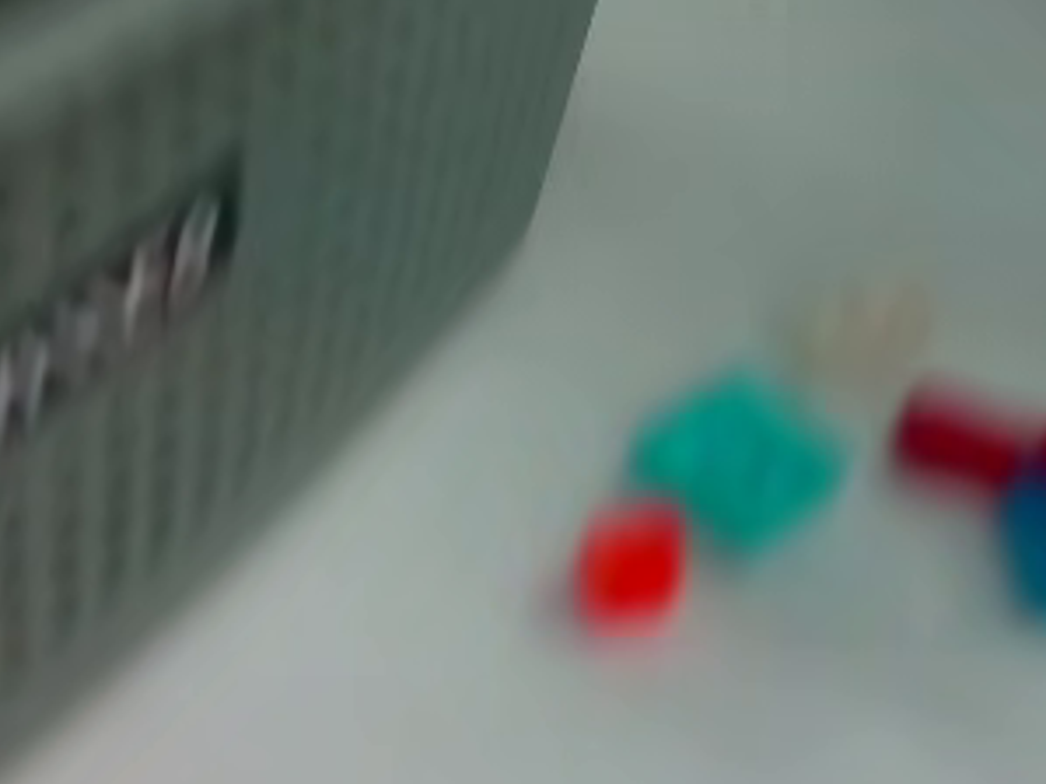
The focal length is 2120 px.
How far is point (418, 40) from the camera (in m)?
0.317
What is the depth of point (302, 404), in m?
0.351
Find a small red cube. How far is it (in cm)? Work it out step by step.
Location: (631, 565)
Edge pixels: (631, 505), (631, 624)
Apparent span = 624 - 505 = 119 px
True span ≈ 2.1 cm
Distance from the camera = focal length × true span / apparent span = 2120 × 2.1 / 119 = 37.4 cm
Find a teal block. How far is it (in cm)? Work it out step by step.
Location: (739, 453)
Edge pixels: (680, 403), (798, 522)
Apparent span = √((798 - 680)² + (522 - 403)²) = 168 px
True span ≈ 3.4 cm
Distance from the camera = focal length × true span / apparent span = 2120 × 3.4 / 168 = 42.9 cm
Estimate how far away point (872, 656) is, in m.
0.393
